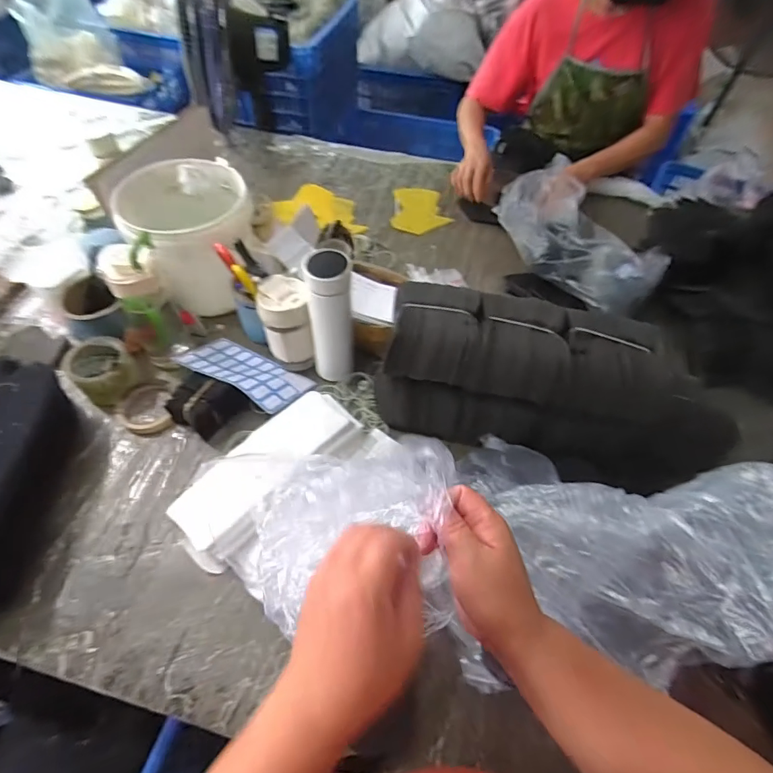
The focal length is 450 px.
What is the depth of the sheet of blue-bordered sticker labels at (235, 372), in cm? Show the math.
Edge pixels: (178, 351), (287, 406)
Physical size ≈ 20.3 cm
Apparent size = √((287 − 178)² + (406 − 351)²) = 122 px
Distance = focal length × physical size ÷ apparent size = 450 × 20.3 ÷ 122 = 74.9 cm
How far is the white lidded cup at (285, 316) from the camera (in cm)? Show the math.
Edge pixels: (280, 274), (292, 370)
Physical size ≈ 15.6 cm
Apparent size = √((292 − 280)² + (370 − 274)²) = 97 px
Distance = focal length × physical size ÷ apparent size = 450 × 15.6 ÷ 97 = 72.4 cm
